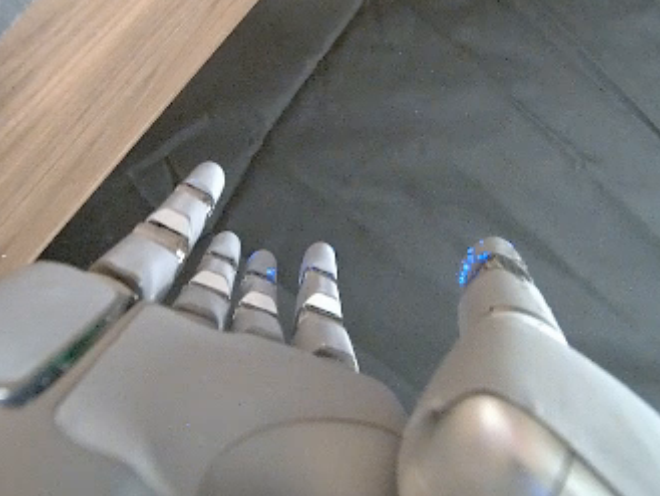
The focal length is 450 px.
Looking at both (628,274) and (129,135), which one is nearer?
(129,135)

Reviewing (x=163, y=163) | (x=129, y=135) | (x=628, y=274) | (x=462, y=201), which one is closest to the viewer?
(x=129, y=135)

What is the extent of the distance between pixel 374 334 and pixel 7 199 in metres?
0.354

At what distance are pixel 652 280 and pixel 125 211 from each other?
592mm

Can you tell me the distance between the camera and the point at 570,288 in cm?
53.2

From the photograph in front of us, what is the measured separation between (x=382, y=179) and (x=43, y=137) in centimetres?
31.8

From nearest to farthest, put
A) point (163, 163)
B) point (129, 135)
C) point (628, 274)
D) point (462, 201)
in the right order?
point (129, 135)
point (163, 163)
point (462, 201)
point (628, 274)

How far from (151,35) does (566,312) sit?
0.500 meters

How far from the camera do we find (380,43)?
0.462 m

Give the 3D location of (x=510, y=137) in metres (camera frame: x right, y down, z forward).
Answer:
(0.194, -0.112, 0.501)

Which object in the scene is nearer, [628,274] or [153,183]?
[153,183]

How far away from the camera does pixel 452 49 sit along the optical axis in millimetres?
479

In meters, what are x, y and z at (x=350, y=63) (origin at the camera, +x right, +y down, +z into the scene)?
(0.019, -0.177, 0.457)

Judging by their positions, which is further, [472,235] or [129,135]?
[472,235]

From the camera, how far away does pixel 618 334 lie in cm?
55.0

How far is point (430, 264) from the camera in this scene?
1.625ft

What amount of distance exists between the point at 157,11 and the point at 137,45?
2.5cm

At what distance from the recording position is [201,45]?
383mm

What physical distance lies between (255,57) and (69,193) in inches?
8.38

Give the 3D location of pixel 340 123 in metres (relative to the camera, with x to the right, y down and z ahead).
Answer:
(0.008, -0.120, 0.460)

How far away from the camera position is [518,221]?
51.1cm

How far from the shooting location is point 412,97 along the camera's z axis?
0.474m

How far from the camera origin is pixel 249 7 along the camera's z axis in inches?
16.79
